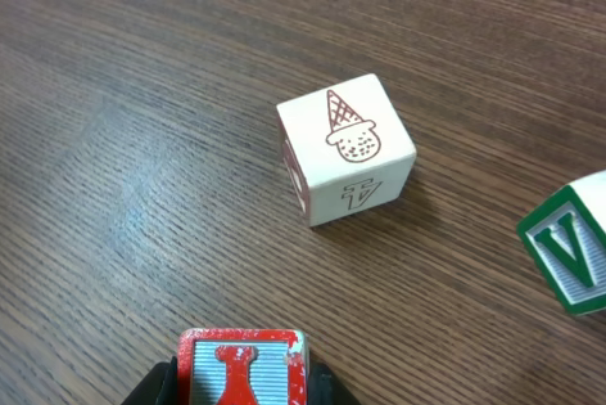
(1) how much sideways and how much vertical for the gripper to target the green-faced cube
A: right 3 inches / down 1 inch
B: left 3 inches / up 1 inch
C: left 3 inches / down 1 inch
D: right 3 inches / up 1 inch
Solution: D
